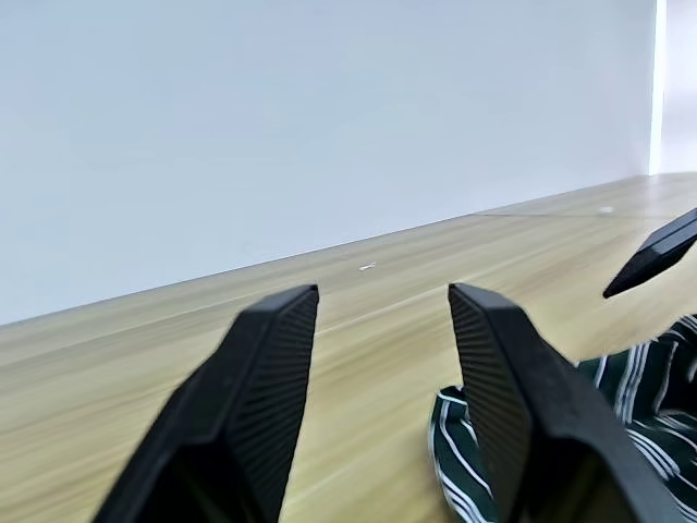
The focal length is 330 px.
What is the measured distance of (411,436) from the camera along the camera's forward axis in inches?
8.59

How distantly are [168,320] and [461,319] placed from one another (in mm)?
468

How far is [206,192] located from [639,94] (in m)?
1.358

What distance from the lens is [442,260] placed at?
1.867 ft

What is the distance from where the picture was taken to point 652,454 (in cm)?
17.2

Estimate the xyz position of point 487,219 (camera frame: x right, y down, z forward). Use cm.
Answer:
(32.7, -14.5, 81.7)

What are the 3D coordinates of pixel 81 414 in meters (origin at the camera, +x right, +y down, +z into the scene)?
(-0.235, 0.117, 0.281)

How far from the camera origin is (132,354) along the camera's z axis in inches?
14.64

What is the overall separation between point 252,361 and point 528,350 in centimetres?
5.2

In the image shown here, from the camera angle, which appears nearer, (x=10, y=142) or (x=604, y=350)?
(x=604, y=350)

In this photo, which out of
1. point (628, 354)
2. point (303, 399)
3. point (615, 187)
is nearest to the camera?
point (303, 399)

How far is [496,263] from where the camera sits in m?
0.520

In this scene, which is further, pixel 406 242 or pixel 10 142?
pixel 406 242

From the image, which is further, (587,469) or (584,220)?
(584,220)

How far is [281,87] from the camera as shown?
588 mm

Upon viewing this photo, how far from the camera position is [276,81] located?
0.581 meters

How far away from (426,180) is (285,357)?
0.778 metres

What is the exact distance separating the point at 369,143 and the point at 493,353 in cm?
70.1

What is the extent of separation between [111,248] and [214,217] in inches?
6.41

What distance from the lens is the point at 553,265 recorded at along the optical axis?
481 mm

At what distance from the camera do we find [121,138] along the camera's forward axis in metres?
0.499

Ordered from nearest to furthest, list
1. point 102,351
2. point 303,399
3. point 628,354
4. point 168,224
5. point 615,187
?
point 303,399, point 628,354, point 102,351, point 168,224, point 615,187

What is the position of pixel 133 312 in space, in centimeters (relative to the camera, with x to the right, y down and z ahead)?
(-33.3, 5.1, 49.5)
